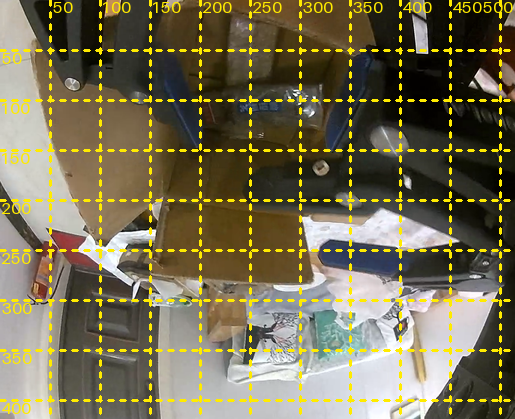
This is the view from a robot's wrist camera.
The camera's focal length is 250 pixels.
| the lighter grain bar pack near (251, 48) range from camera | 191 mm. |
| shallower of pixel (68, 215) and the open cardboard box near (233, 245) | The open cardboard box near (233, 245). |
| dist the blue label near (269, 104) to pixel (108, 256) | 486 mm. |
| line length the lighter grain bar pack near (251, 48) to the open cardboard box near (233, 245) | 179 mm. |
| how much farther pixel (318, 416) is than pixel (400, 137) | 1306 mm. |
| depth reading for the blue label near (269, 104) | 220 mm. |
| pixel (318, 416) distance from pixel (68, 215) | 2274 mm. |
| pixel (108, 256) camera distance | 482 mm. |
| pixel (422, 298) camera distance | 1636 mm. |
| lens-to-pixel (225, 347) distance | 1525 mm. |
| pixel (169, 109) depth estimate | 83 mm. |
